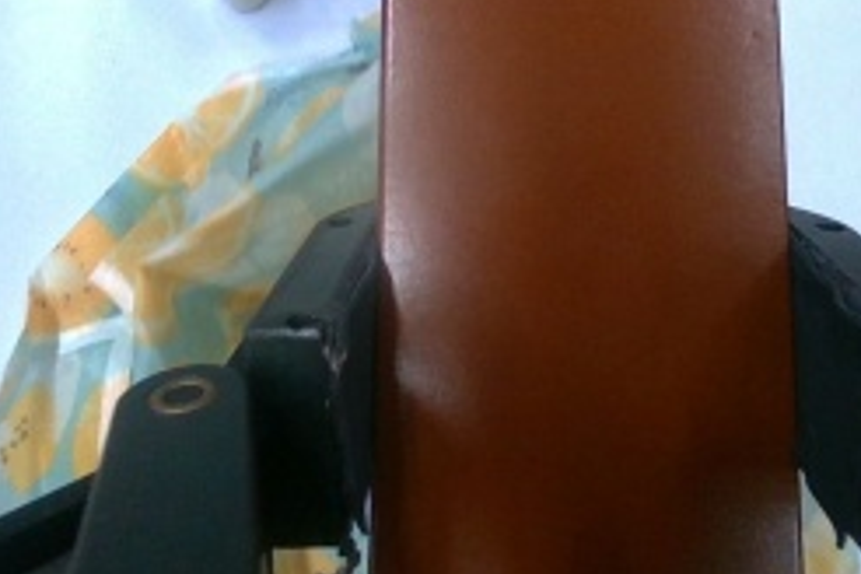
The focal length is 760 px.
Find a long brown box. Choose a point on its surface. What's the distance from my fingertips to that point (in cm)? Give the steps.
Where the fingertips would meet: at (558, 285), depth ≈ 11.2 cm
Long brown box: at (589, 498), depth ≈ 7.5 cm
Ahead = object depth − fingertip depth = 7.5 − 11.2 = -3.7 cm
Right of the fingertips ≈ 0.0 cm
Down from the fingertips ≈ 1.9 cm
Straight-line distance = √(ahead² + right² + down²) = √((-3.7)² + 0.0² + 1.9²) = 4.2 cm
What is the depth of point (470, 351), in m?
0.077
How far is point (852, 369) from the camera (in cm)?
7.1
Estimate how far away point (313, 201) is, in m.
0.201
